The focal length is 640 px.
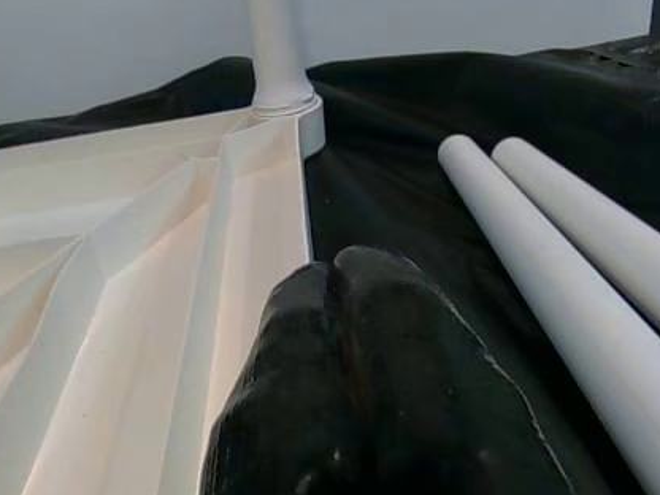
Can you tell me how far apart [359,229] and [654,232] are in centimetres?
13.6

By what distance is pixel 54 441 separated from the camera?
0.195 metres

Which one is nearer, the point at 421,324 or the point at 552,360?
the point at 421,324

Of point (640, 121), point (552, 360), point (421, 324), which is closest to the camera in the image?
point (421, 324)

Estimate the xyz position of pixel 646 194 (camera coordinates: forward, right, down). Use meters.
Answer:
(0.335, 0.160, -0.027)

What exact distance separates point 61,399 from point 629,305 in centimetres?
20.5

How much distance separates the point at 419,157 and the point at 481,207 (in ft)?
0.352

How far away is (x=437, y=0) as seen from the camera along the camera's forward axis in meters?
0.616

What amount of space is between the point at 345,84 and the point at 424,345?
1.593ft

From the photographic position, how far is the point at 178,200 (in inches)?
13.11

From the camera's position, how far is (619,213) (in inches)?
10.78

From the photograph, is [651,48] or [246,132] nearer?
[246,132]

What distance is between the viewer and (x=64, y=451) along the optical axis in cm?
19.1

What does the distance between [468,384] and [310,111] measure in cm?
36.3

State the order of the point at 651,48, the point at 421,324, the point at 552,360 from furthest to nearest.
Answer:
the point at 651,48 > the point at 552,360 > the point at 421,324

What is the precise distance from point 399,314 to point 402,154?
35.4cm

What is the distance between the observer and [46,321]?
0.747ft

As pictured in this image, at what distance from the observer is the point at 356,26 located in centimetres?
61.9

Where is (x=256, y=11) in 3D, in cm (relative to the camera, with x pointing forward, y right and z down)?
(39.5, -4.7, -14.9)

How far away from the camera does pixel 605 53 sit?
544mm

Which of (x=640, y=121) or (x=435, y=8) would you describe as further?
(x=435, y=8)

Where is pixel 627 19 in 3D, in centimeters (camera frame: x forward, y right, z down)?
(64.7, 29.6, -22.8)

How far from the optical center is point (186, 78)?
564 mm
